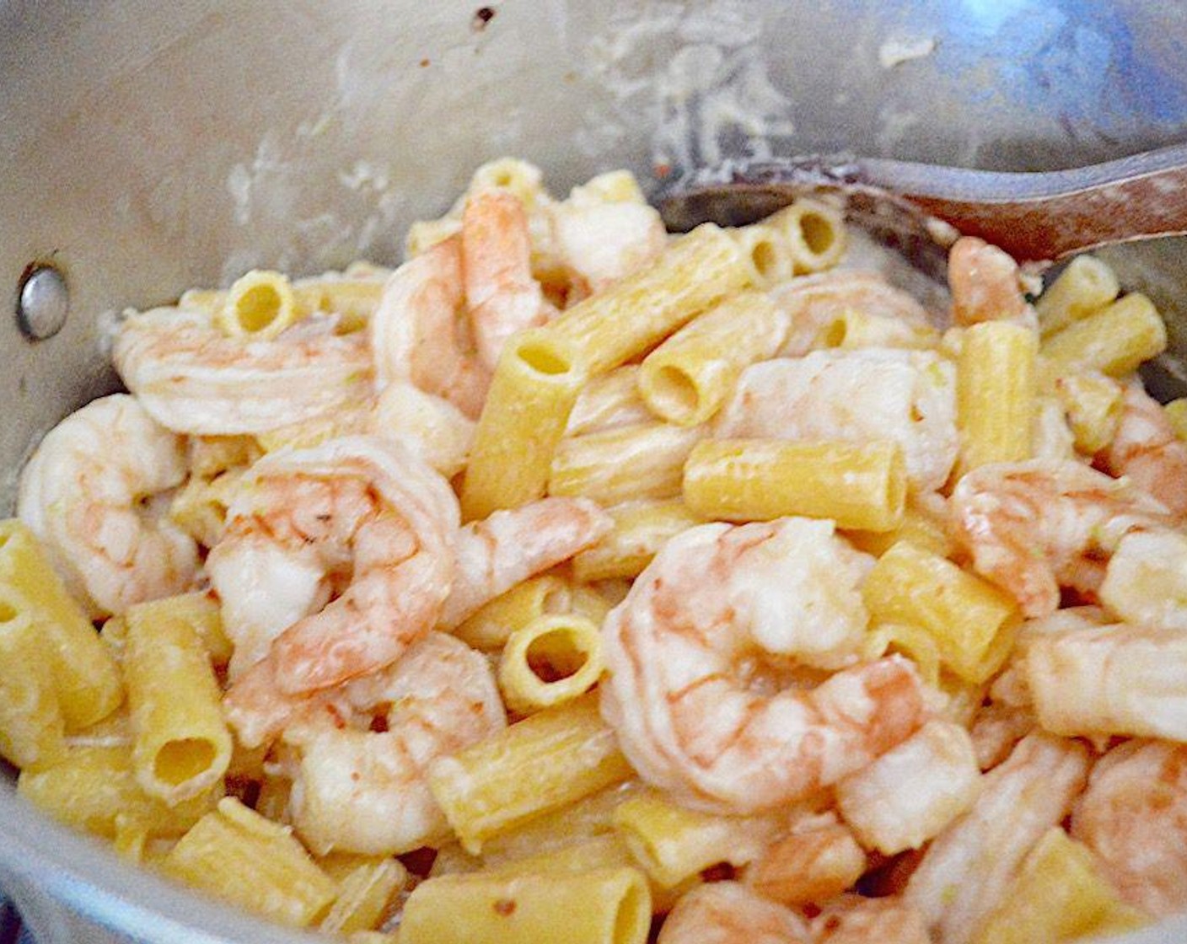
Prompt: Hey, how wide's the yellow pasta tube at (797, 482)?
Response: 1.2 cm

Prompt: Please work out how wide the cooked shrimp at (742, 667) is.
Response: 4.7 cm

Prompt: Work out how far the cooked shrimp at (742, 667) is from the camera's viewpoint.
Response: 32.5 cm

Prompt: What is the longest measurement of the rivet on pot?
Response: 1.4 cm

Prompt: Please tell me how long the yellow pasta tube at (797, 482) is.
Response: 3.7 cm

